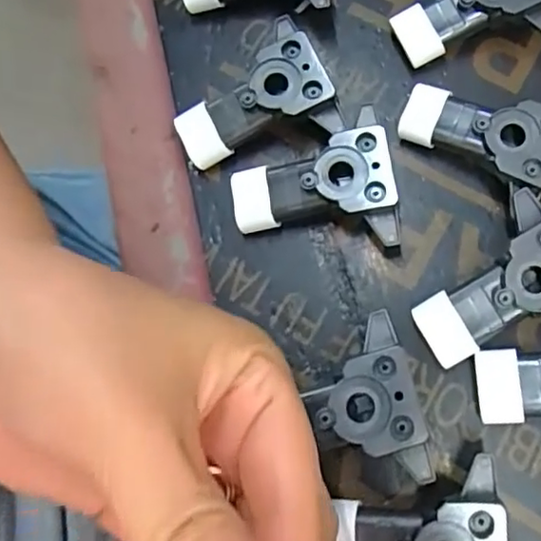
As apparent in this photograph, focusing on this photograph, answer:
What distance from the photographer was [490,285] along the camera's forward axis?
0.217m

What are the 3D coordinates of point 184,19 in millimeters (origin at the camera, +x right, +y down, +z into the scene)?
(-40, -116, 272)

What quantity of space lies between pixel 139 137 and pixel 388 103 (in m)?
0.107

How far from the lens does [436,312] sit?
0.225 m

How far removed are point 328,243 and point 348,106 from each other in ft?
0.203

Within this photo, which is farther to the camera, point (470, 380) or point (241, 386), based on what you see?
point (470, 380)

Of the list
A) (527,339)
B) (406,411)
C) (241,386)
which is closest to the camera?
(241,386)

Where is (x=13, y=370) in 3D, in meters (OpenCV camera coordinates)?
(-0.061, 0.023, 0.166)

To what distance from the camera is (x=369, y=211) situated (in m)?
0.224

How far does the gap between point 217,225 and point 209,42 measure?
0.086m

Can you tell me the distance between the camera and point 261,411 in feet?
0.562

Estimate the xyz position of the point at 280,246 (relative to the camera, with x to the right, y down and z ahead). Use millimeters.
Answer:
(5, -10, 252)

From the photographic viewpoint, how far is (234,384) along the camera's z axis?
175mm

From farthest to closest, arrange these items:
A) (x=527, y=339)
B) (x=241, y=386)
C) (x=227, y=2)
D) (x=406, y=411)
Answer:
(x=227, y=2) → (x=527, y=339) → (x=406, y=411) → (x=241, y=386)

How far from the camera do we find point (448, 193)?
0.242 meters

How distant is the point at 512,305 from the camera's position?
21.2 centimetres

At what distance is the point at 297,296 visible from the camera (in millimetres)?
246

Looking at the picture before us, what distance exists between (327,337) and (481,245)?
0.072m

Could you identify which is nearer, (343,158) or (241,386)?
(241,386)

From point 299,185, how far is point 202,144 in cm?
4.5

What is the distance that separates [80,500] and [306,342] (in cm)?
9.1

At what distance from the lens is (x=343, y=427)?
0.705ft
